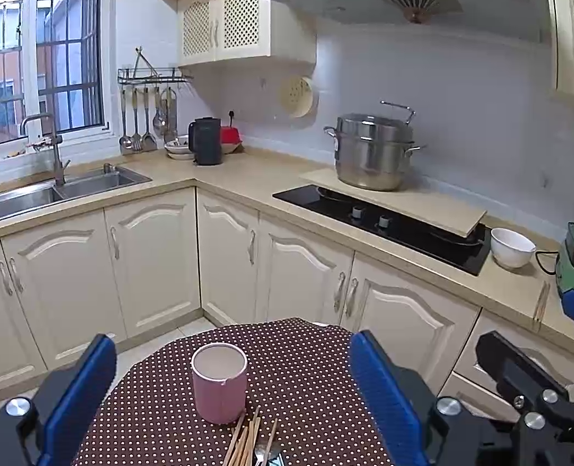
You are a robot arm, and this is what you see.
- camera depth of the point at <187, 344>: 0.6 m
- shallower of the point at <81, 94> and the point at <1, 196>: The point at <1, 196>
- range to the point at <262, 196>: 1.2 m
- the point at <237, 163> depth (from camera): 1.7 m
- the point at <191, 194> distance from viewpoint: 1.4 m
